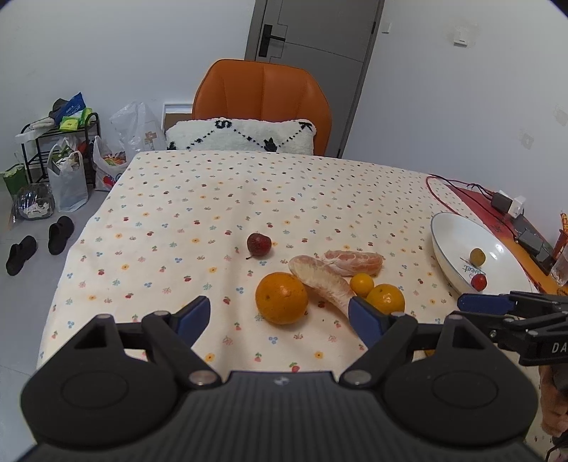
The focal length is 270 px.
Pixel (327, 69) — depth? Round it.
1.60 meters
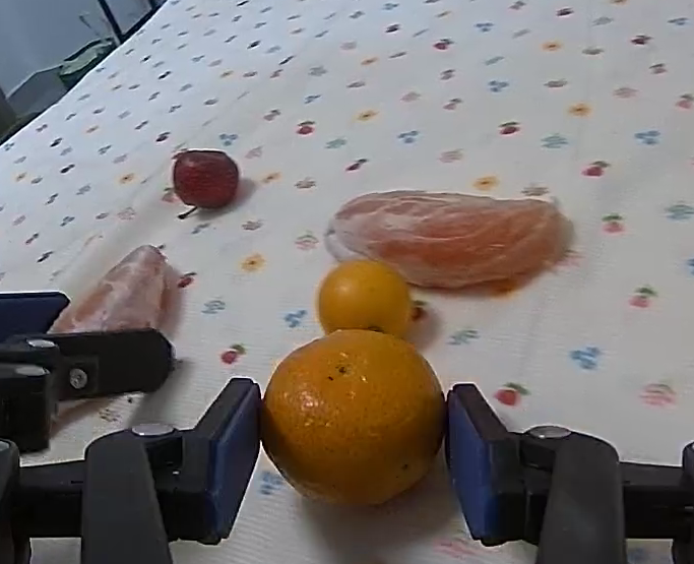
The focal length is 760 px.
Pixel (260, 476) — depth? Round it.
0.19 meters
